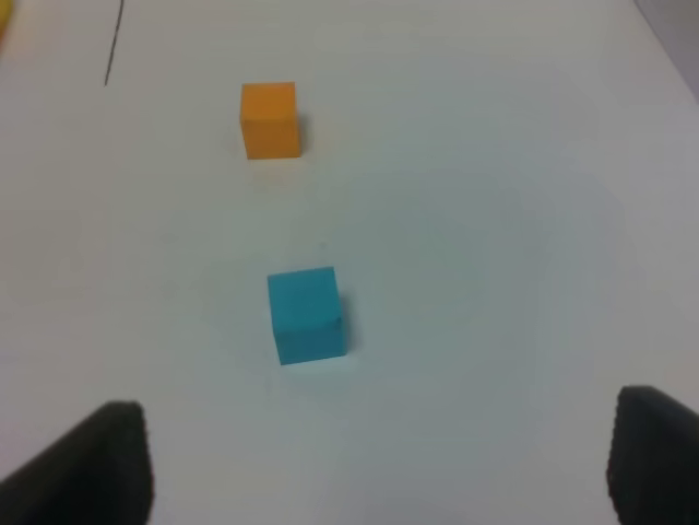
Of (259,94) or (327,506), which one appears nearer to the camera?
(327,506)

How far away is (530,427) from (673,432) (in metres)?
0.28

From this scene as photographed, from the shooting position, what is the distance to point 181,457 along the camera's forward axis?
359 millimetres

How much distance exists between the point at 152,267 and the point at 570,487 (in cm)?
28.4

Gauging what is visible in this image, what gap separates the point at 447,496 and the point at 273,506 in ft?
0.29

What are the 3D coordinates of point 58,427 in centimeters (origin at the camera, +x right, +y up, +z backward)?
(-16.1, -9.0, -36.9)

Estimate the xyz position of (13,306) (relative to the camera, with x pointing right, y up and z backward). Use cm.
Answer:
(-21.0, -2.7, -41.8)

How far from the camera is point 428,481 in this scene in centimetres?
35.2

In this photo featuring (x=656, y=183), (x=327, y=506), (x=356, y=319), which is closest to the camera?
(x=327, y=506)

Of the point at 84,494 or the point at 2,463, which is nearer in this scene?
the point at 84,494

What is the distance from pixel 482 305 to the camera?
0.42 m

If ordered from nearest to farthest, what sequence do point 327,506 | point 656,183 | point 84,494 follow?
point 84,494, point 327,506, point 656,183

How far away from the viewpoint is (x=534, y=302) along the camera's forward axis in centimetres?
42.4

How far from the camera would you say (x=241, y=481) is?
351 millimetres

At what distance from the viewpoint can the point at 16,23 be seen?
0.61m

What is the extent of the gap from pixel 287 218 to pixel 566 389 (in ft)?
0.70

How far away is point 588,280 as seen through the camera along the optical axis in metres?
0.44

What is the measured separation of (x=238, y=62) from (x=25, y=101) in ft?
0.57

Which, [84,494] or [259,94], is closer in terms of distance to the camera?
[84,494]

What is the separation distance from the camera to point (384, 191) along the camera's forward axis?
484 mm

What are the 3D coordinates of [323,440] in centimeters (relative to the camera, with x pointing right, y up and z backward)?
(-1.5, -9.7, -36.6)

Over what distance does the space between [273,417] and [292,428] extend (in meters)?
0.01

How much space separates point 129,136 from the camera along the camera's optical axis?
0.52m
